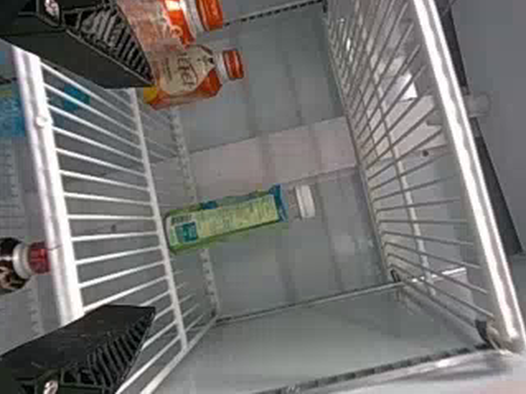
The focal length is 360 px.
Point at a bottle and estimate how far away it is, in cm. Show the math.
Position in the image: (15, 259)
Edges: (17, 241), (17, 289)
Size in pixels = 289 - 241 = 48 px
Actual size ≈ 5.6 cm
Depth = focal length × actual size / size in pixels = 360 × 5.6 / 48 = 42.0 cm
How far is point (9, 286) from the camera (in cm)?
40.9
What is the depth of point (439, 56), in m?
0.238
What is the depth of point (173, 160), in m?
0.577
